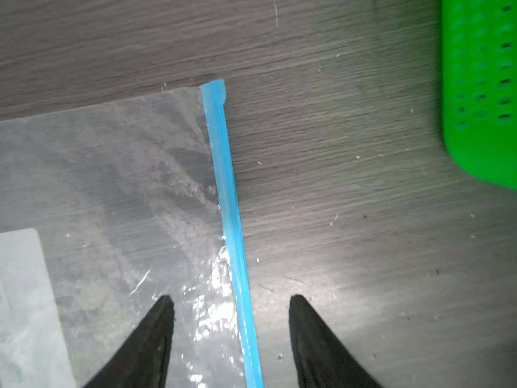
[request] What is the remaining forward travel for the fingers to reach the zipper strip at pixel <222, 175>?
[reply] 2.4 in
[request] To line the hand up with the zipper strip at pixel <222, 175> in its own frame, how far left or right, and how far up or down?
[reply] 0.1 in to the left and 1.3 in up
